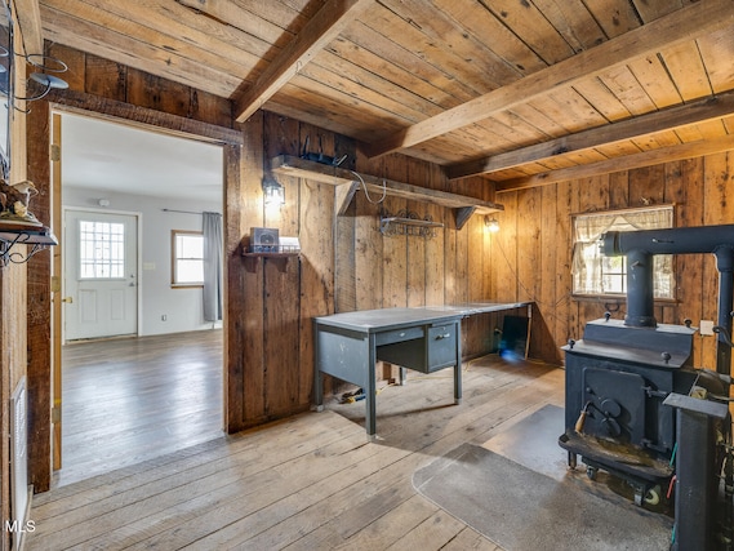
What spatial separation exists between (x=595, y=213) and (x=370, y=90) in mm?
2912

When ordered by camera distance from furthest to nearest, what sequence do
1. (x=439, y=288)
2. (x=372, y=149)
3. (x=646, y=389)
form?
(x=439, y=288) > (x=372, y=149) > (x=646, y=389)

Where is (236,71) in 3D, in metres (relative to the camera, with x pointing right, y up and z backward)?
(-0.77, 1.22, -2.21)

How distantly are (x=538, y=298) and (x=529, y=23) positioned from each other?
330 cm

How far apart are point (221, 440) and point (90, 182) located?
196 inches

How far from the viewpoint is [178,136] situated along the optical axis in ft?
7.93

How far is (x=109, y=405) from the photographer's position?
3.16 meters

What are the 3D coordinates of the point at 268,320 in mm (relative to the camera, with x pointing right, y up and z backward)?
(-736, -342, -2782)

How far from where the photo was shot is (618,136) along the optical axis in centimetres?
285

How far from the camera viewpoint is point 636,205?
142 inches

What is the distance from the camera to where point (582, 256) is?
3.99 metres

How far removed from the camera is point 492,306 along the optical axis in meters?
3.79

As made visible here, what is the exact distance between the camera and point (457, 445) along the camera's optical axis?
2367 mm

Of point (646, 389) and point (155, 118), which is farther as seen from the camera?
point (155, 118)

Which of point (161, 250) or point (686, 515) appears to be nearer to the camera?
point (686, 515)

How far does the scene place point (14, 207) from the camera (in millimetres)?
1181

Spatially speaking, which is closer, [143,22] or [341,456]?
[143,22]

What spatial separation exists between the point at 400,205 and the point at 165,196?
15.8 ft

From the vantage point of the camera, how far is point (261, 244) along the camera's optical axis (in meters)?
2.62

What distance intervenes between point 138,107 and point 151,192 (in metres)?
4.60

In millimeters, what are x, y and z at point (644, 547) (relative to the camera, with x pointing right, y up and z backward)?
(1168, -1143, -1478)

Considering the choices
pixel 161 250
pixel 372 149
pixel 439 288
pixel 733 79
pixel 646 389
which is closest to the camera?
pixel 646 389

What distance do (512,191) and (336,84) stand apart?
305 centimetres
